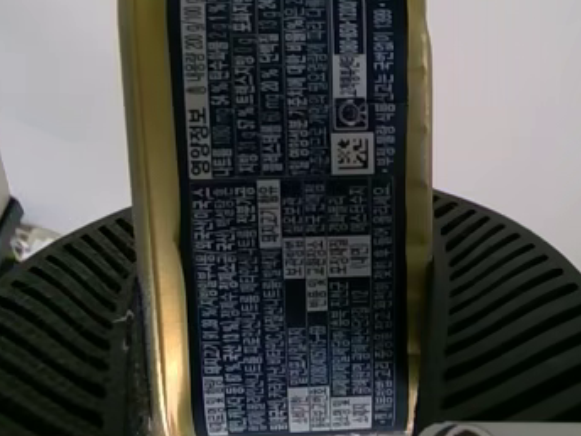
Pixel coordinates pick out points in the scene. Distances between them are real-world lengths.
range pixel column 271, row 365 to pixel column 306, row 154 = 35mm
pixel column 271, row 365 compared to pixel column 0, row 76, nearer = pixel column 271, row 365
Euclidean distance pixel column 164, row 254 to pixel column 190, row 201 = 9mm
